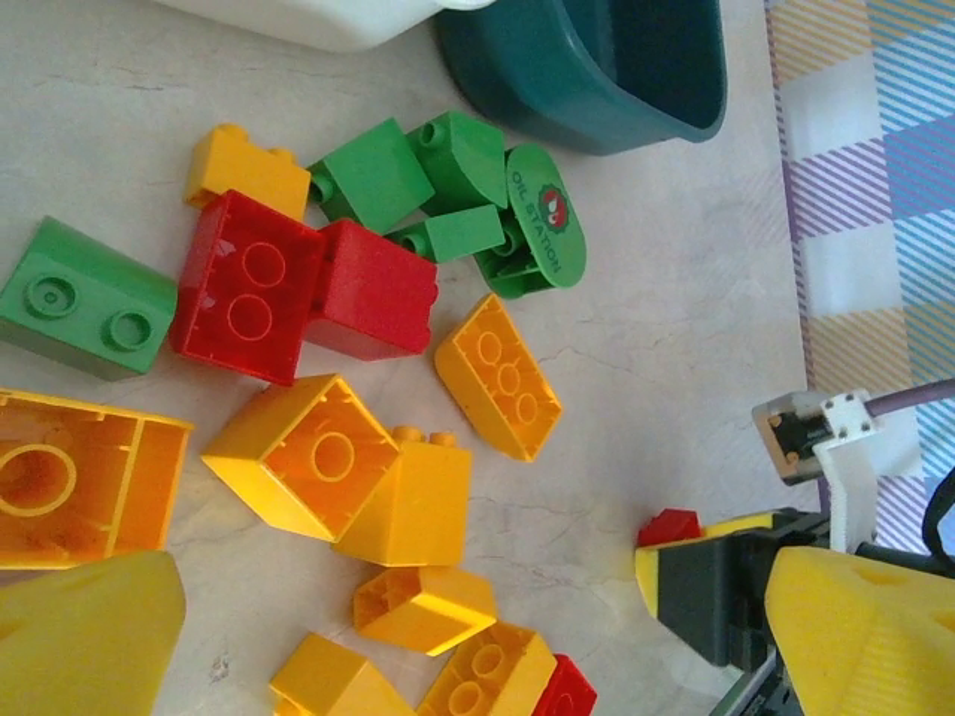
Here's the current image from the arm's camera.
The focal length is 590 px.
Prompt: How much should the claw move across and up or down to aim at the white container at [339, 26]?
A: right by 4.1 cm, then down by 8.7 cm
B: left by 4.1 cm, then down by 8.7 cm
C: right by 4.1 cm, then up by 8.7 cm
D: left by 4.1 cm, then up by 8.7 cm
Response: D: left by 4.1 cm, then up by 8.7 cm

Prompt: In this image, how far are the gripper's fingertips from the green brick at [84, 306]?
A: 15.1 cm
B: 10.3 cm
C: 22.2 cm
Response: B: 10.3 cm

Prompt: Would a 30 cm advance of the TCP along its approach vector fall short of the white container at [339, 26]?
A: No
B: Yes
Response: A: No

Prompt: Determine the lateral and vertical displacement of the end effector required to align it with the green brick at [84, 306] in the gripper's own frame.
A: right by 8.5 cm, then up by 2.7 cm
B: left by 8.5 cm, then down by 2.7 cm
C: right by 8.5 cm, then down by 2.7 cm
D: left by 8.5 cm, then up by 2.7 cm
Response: D: left by 8.5 cm, then up by 2.7 cm

